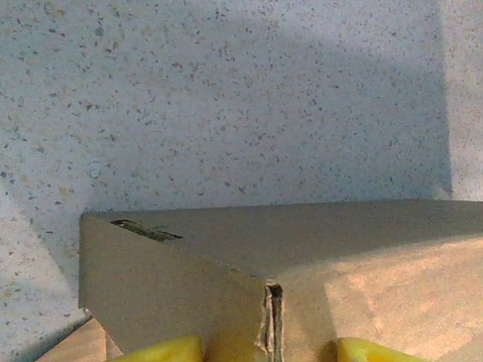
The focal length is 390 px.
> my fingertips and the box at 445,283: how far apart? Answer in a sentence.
The box sits 6.6 centimeters from the gripper's fingertips.
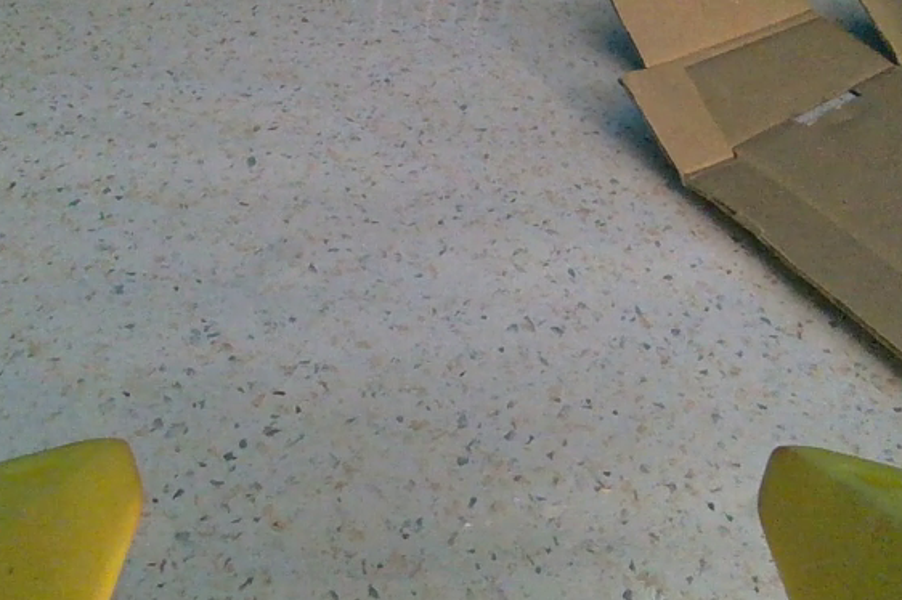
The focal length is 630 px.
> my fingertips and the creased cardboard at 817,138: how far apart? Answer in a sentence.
The creased cardboard at 817,138 sits 28.1 centimeters from the gripper's fingertips.
